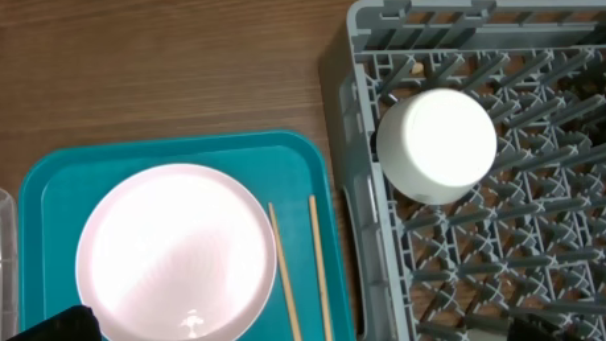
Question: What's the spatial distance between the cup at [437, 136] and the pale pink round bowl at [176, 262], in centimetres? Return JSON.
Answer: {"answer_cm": 28}

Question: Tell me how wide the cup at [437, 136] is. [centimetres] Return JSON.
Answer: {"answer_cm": 11}

